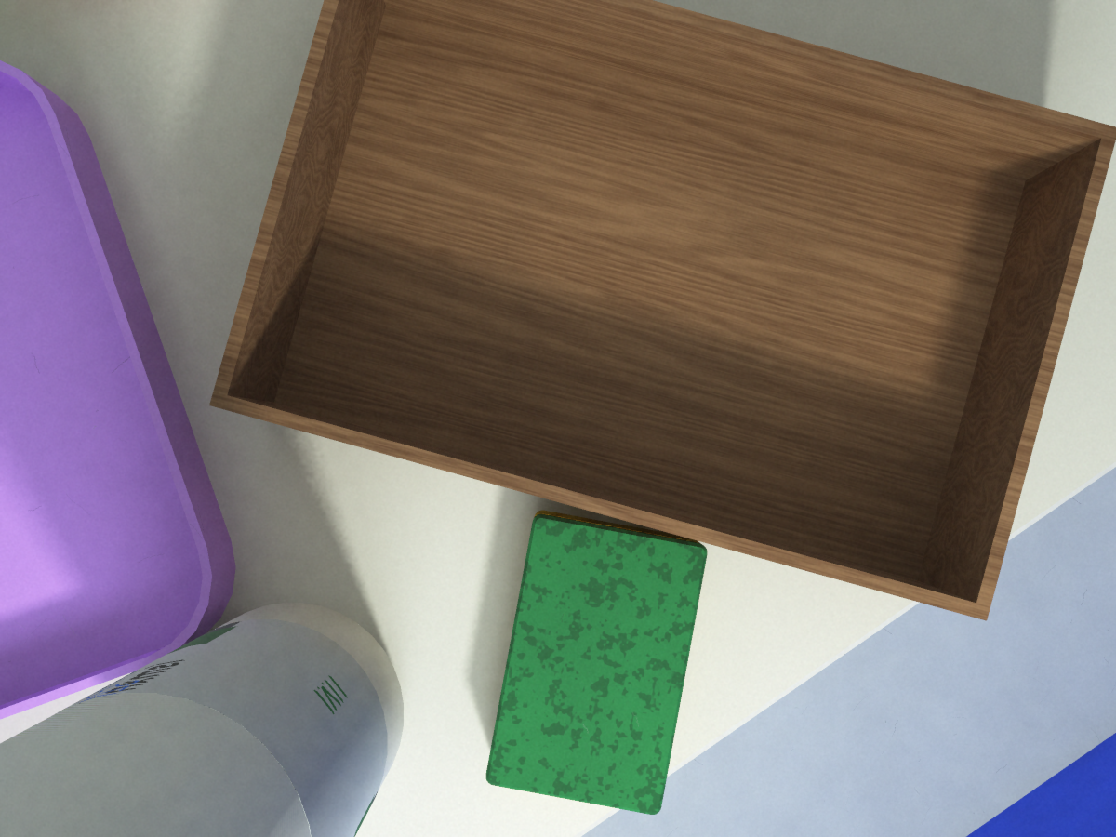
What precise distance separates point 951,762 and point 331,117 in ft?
2.764

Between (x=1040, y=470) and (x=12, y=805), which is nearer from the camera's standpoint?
(x=12, y=805)

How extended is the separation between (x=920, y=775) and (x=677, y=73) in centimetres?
78.8

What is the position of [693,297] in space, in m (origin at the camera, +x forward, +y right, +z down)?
(0.410, 0.046, -0.041)

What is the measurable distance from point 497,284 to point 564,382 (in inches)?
1.60

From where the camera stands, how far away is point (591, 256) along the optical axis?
0.411 m

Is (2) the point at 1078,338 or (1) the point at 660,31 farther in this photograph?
(2) the point at 1078,338

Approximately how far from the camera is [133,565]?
0.409 meters

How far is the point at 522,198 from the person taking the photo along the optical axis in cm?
41.1

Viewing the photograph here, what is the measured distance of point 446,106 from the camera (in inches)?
16.22

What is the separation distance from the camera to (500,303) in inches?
16.16

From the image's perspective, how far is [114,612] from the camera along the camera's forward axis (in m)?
0.408

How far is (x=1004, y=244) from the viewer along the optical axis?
1.347ft

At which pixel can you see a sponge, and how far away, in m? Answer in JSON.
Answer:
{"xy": [596, 662], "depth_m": 0.381}

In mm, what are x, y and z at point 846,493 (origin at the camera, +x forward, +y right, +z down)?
(409, 97, 25)

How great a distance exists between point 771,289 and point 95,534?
24.3 centimetres

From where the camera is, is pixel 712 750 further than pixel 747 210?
Yes

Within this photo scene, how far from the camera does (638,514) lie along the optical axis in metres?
0.351
